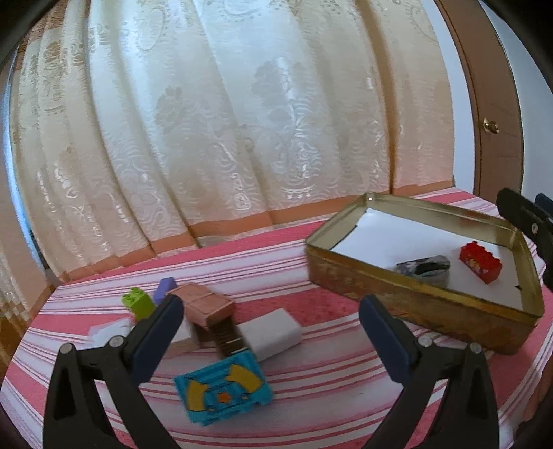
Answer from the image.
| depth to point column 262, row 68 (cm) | 26.4 |
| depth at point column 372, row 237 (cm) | 29.6 |
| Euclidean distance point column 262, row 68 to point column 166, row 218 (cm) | 30.9 |
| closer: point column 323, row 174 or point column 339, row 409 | point column 339, row 409 |
